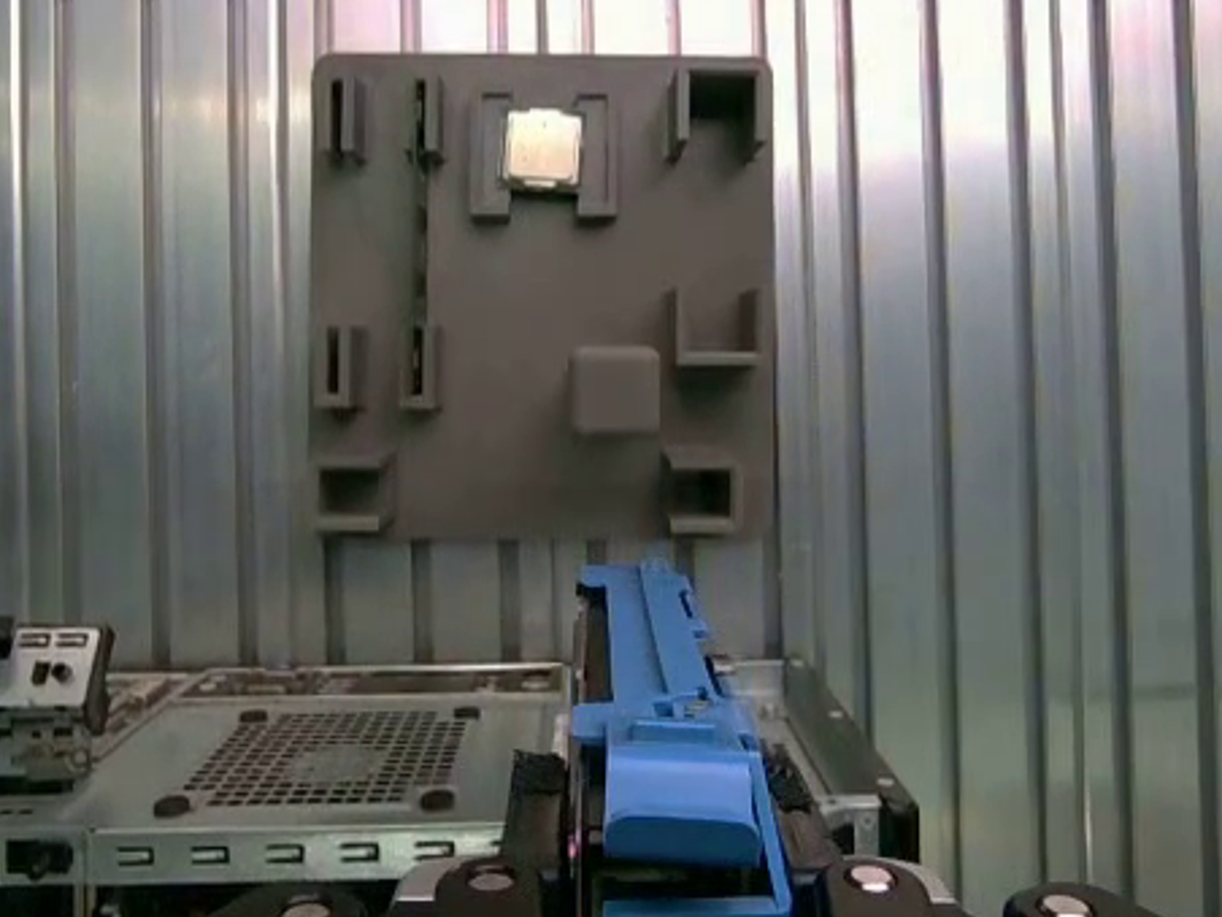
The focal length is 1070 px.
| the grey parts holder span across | 20 centimetres |
